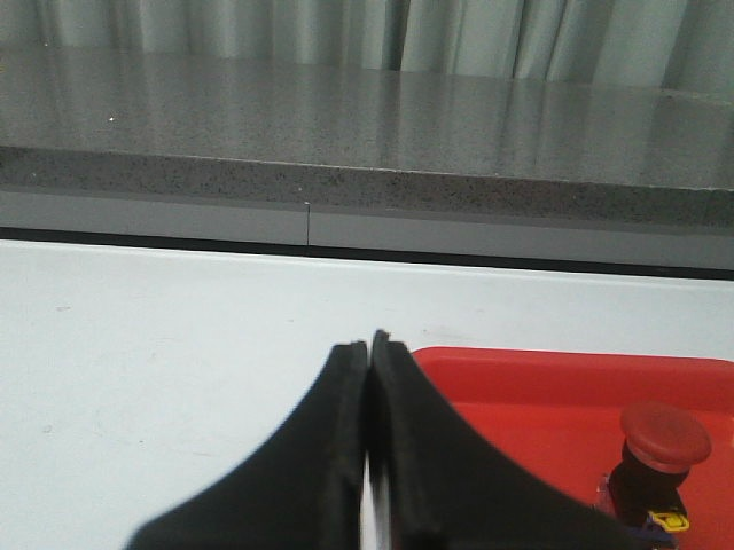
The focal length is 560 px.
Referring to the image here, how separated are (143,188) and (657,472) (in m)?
0.47

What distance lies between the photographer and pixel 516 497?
0.07m

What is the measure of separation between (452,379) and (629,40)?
0.96 metres

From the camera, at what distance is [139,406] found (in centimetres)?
36.4

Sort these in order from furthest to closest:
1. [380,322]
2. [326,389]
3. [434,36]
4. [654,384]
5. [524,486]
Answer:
[434,36]
[380,322]
[654,384]
[326,389]
[524,486]

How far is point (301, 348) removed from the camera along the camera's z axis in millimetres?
428

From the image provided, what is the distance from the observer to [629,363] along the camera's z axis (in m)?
0.38

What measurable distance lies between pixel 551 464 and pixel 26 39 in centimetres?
118.6

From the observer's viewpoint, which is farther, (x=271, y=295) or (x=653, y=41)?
(x=653, y=41)

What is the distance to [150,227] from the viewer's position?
563 mm

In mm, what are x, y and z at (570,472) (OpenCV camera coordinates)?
(120, 132, 335)

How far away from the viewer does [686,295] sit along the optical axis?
0.54 metres

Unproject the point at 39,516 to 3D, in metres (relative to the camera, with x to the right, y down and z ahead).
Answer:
(-0.167, 0.136, 0.288)

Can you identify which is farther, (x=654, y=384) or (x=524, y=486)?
(x=654, y=384)

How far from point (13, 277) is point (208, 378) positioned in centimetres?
23.3

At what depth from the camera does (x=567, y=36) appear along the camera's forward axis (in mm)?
1036

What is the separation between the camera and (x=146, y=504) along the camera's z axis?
299 mm

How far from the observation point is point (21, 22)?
1.06 meters

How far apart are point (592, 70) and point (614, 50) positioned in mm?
50

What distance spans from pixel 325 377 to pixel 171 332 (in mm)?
367

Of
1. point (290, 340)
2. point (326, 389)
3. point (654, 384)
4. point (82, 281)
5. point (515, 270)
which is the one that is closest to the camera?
point (326, 389)

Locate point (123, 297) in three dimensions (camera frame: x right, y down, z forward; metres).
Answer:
(-0.207, 0.040, 0.479)

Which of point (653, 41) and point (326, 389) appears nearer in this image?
point (326, 389)
